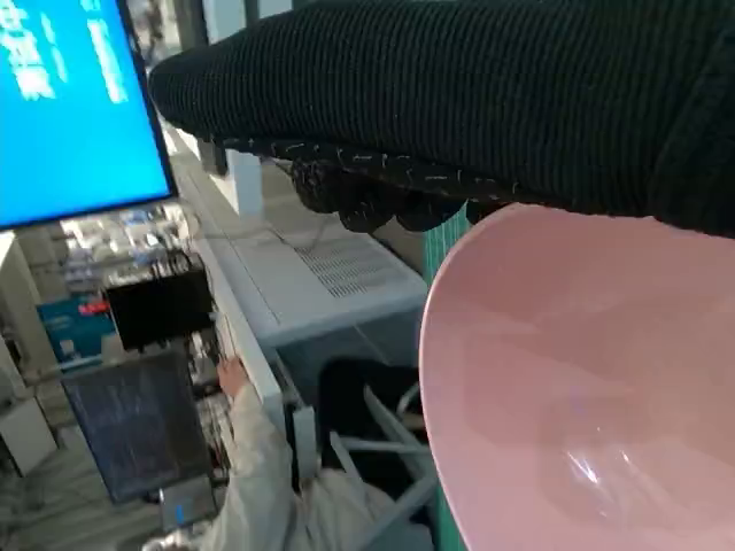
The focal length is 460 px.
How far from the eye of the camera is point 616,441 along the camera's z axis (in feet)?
0.539

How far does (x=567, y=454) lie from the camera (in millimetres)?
170

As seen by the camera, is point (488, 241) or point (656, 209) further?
point (488, 241)

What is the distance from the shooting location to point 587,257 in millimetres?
135

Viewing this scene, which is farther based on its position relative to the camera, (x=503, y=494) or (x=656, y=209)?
(x=503, y=494)

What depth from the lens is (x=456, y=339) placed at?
161mm

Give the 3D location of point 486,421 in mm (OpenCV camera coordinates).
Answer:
(44, 55, 170)

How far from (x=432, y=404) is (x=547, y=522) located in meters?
0.056

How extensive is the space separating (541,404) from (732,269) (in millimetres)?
79

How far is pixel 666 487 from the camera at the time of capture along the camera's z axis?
149mm

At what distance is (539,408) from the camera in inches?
6.69

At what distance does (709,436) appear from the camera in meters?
0.138

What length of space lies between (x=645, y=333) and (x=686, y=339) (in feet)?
0.036

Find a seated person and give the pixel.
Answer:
[260,459]

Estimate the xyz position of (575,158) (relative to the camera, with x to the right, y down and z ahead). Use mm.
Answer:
(25, -14, 55)

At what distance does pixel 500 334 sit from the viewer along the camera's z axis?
16.1 cm

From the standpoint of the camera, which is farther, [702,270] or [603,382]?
[603,382]

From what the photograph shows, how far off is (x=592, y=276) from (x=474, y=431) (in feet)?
0.232

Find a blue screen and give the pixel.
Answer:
(69,108)
